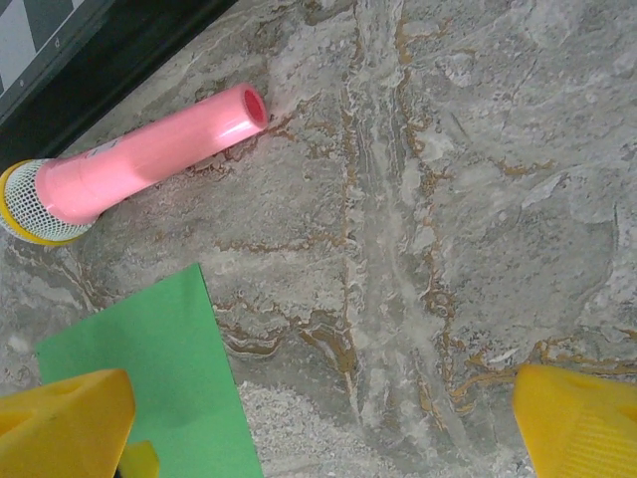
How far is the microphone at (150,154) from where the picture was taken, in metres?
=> 0.18 m
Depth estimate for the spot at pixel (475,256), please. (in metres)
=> 0.14 m
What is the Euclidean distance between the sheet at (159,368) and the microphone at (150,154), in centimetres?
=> 13 cm
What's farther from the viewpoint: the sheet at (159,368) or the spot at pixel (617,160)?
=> The sheet at (159,368)
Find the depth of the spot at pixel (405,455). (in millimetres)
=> 155 mm
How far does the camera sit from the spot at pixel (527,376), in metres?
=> 0.09 m
